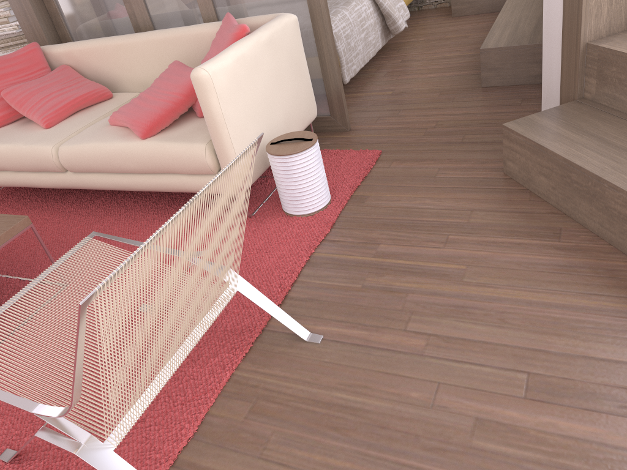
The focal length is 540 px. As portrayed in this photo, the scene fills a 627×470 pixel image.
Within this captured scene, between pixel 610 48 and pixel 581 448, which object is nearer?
pixel 581 448

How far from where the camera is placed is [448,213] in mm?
2299

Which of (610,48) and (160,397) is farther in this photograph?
(610,48)

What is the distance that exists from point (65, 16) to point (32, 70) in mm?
576

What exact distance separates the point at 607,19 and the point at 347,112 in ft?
4.64

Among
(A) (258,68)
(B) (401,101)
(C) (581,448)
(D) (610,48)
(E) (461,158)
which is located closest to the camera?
(C) (581,448)

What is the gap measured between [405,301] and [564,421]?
0.65m

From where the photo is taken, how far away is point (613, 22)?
2.26 m

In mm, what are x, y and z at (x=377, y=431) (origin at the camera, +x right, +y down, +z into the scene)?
(175, 537, 1485)

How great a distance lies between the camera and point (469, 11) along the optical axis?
4.85m

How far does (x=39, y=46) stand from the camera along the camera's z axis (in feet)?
11.5

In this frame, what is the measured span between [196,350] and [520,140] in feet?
5.05

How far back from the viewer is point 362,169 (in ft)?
9.09

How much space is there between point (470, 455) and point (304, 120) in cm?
199

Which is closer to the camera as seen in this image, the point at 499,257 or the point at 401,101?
the point at 499,257

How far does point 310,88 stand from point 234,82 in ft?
2.39

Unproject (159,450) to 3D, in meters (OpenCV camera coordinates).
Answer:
(-0.45, 0.62, 1.58)

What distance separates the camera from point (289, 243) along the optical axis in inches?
91.7

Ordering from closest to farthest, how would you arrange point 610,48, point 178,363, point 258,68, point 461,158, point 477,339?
1. point 178,363
2. point 477,339
3. point 610,48
4. point 258,68
5. point 461,158

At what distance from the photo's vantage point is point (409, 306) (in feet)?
6.14

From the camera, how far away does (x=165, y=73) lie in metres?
2.83

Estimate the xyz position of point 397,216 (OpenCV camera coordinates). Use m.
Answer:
(0.36, -0.08, 2.36)

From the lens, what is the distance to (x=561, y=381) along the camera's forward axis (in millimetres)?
1492
